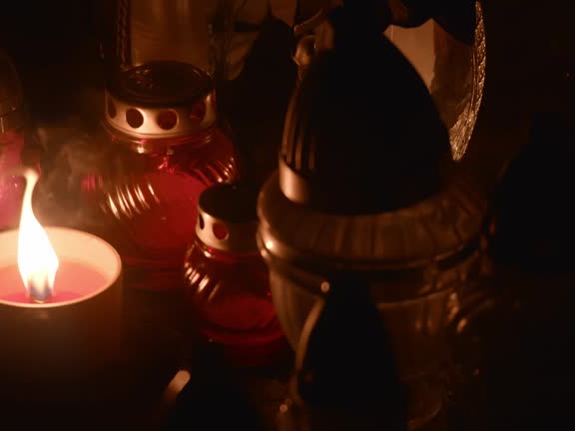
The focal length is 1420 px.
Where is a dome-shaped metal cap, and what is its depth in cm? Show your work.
Position in the image: (361, 128)
Opposite edges: (355, 10), (365, 212)
Span in the image = √((365 − 355)² + (212 − 10)²) = 202 px
True span ≈ 8.8 cm
Depth = focal length × true span / span in the image = 1420 × 8.8 / 202 = 61.9 cm
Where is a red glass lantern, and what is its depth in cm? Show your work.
Position in the image: (156, 167)
Opposite edges: (142, 286), (170, 61)
Span in the image = √((170 − 142)² + (286 − 61)²) = 227 px
True span ≈ 12.6 cm
Depth = focal length × true span / span in the image = 1420 × 12.6 / 227 = 78.8 cm
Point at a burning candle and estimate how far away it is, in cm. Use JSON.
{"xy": [38, 263], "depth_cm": 70.8}
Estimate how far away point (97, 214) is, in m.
0.805
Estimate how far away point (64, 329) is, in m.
0.665
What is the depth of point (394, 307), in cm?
66.4
